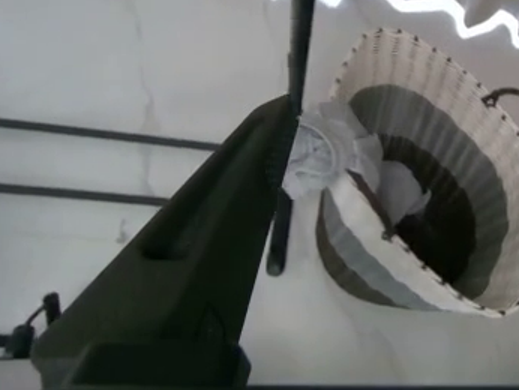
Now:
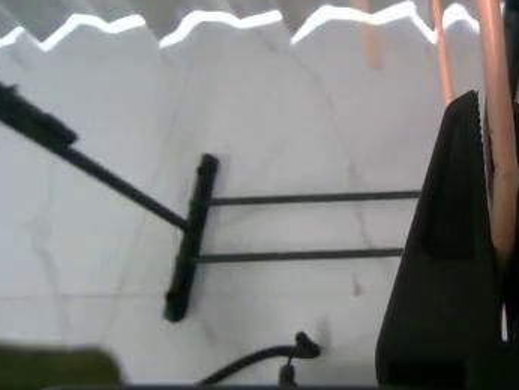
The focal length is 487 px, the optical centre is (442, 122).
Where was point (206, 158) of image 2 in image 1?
out of view
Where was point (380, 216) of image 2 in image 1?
[168, 164]
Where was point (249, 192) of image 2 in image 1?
[6, 114]
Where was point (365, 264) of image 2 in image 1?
[137, 211]
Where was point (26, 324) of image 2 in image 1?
out of view
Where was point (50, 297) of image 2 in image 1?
out of view
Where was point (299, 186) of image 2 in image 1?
[77, 117]
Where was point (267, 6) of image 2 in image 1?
out of view
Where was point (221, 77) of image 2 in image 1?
out of view
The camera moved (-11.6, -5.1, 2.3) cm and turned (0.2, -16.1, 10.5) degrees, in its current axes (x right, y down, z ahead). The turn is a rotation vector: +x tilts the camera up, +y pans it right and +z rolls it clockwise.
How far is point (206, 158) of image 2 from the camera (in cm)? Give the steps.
In image 1: out of view, so can't triangulate
Depth by eye ≈ 126.6 cm
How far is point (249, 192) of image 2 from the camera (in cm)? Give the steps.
In image 1: (6, 114)
Lens distortion: too large to triangulate
Depth by eye ≈ 124.8 cm
